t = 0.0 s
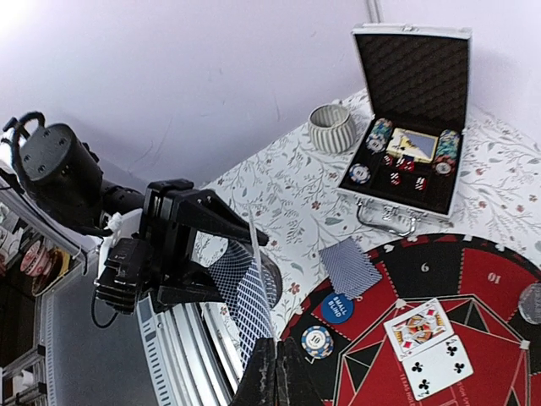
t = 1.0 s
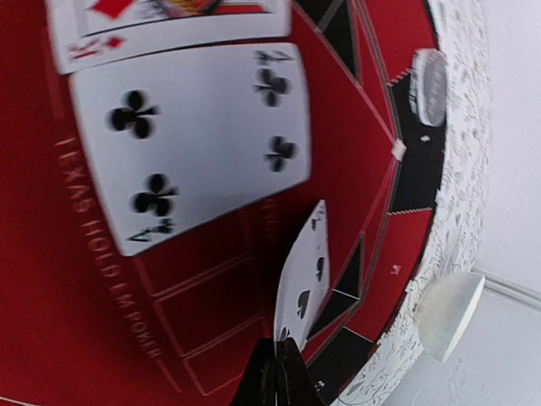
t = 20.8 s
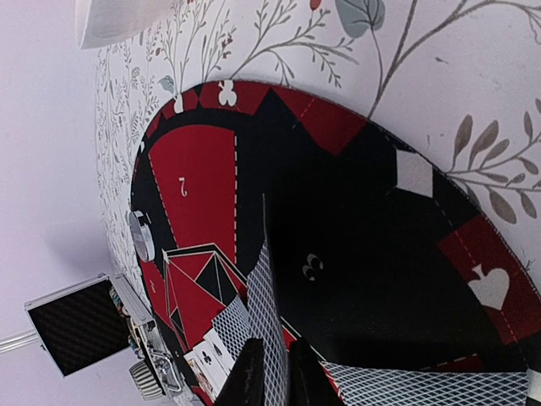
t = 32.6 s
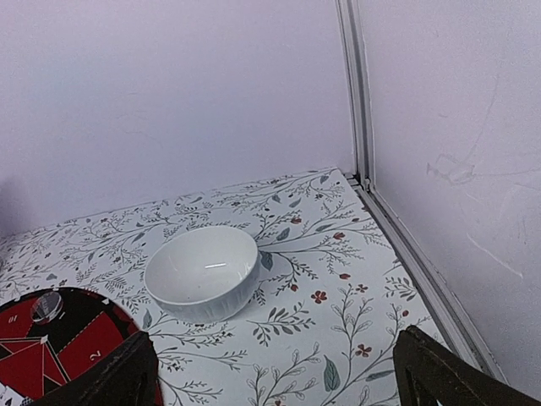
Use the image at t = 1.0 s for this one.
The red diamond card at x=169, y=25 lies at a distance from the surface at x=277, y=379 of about 114mm.
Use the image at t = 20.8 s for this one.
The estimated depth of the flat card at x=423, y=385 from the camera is 80mm.
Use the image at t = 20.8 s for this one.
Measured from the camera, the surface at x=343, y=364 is 115mm away.
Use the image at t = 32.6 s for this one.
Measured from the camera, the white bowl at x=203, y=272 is 306mm away.
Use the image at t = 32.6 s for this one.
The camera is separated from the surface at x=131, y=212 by 541mm.
